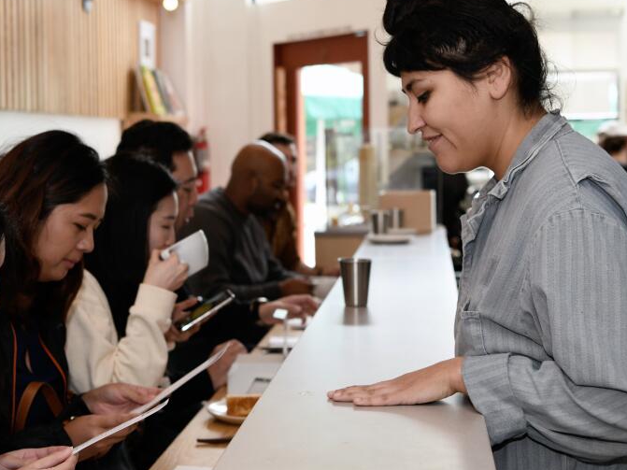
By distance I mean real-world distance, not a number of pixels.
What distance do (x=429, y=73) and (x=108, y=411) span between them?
1.24 m

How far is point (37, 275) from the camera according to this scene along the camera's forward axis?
2.15 m

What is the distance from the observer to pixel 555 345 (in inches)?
47.1

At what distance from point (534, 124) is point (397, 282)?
1.28 m

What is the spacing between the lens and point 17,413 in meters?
1.98

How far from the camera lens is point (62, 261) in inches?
86.2

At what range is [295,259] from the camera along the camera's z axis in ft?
18.2

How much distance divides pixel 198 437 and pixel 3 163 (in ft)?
2.66

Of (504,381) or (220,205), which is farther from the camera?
(220,205)

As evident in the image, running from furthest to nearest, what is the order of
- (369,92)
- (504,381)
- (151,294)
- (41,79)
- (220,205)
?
(369,92) > (41,79) > (220,205) > (151,294) > (504,381)

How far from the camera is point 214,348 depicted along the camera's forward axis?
11.3ft

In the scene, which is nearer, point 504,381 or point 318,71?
point 504,381

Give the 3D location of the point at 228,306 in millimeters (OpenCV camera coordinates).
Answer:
(-337, 281, 3662)

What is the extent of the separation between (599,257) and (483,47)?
1.23 ft

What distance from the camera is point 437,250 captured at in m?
3.73

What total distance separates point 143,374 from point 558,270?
148 cm

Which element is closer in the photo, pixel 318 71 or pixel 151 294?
pixel 151 294

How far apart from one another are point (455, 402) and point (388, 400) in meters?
0.10

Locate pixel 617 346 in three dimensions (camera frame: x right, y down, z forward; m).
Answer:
(0.38, 0.14, 1.17)

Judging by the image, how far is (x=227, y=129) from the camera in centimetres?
818

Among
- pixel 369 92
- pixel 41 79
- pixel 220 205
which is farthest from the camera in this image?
pixel 369 92

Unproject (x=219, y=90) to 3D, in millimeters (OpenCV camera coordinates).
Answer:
(-838, -1286, 8198)

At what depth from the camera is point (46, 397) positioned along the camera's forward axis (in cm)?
205
